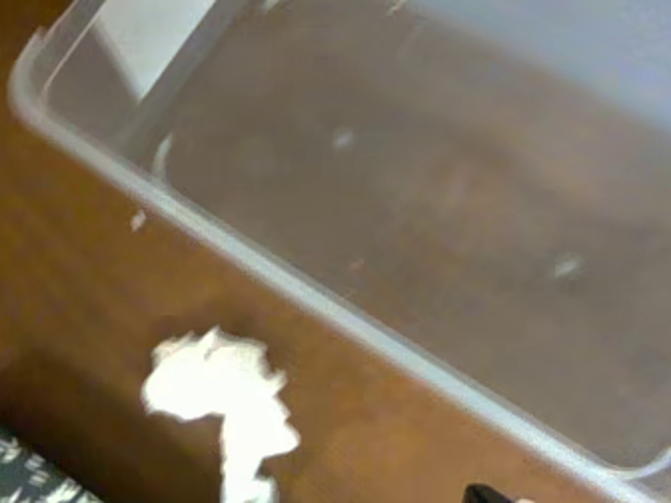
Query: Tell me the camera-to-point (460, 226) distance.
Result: 31.8 cm.
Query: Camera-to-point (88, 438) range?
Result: 28.6 cm.
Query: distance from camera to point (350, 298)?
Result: 30.7 cm.
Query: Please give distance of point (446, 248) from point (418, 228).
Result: 1.6 cm.
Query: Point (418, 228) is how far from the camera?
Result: 31.7 cm.
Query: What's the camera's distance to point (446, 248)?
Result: 31.5 cm.
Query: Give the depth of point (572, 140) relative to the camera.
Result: 33.0 cm.
